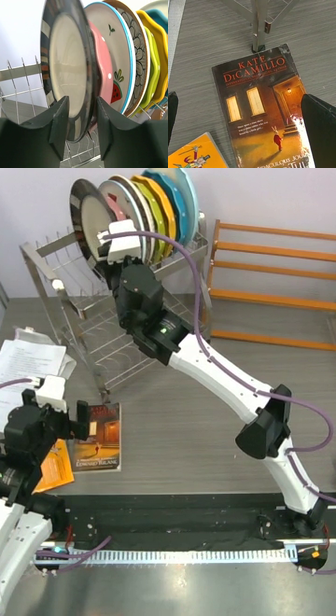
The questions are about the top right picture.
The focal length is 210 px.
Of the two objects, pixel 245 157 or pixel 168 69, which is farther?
pixel 168 69

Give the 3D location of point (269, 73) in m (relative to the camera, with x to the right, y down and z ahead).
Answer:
(0.027, -0.017, 0.322)

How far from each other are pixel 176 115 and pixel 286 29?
234 mm

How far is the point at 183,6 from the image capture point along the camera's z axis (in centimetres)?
37.3

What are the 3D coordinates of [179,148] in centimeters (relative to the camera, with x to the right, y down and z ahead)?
(-10.2, 9.0, 29.0)

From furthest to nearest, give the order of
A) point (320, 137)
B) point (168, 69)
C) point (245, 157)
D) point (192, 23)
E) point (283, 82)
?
point (192, 23)
point (168, 69)
point (283, 82)
point (245, 157)
point (320, 137)

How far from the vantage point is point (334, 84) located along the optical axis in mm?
335

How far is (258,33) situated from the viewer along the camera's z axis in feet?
0.934

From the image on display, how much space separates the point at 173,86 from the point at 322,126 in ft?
0.909

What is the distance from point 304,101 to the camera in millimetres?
148

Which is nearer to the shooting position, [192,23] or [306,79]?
[306,79]

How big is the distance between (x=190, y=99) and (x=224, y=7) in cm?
17.8

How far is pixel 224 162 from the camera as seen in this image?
293mm

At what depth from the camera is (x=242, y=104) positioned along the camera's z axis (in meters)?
0.313

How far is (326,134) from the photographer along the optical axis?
0.363 ft

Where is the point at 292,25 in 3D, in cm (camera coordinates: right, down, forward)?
(7.2, -10.4, 36.3)

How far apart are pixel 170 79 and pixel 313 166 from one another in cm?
25.3

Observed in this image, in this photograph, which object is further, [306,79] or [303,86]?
[306,79]

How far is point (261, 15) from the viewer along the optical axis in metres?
0.248

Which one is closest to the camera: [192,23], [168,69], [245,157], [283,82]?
[245,157]

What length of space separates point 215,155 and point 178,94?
0.379 feet

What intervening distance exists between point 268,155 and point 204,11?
0.269 meters

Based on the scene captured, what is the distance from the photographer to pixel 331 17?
366mm
